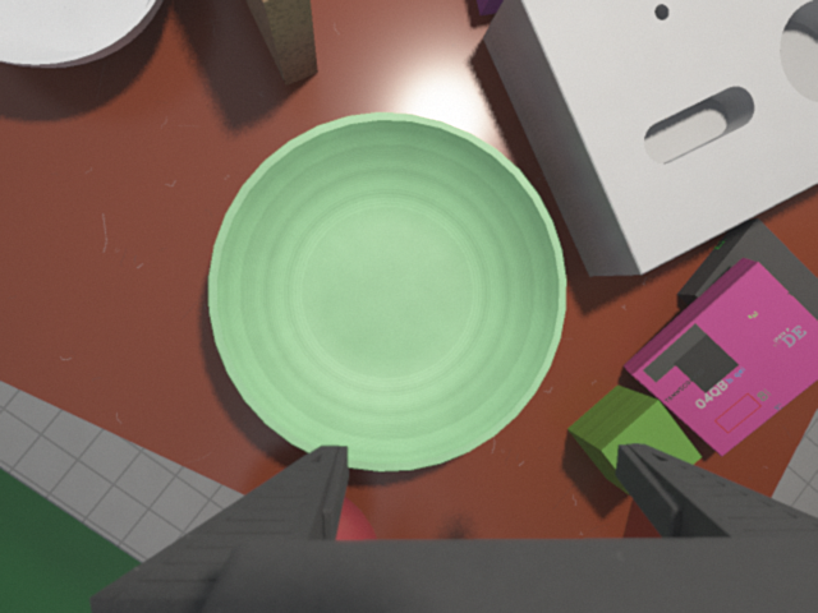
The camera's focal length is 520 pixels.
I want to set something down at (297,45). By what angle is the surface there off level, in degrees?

Around 90°

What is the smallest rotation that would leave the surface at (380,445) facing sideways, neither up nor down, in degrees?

Around 36°

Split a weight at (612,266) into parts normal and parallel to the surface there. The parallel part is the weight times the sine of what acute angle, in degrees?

Around 90°

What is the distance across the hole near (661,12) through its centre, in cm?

Around 0.6 centimeters

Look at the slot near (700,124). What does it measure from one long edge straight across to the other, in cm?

Around 1.7 centimeters

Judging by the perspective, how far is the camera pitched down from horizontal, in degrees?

Around 82°

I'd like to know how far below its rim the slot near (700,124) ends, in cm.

Around 1.5 centimeters

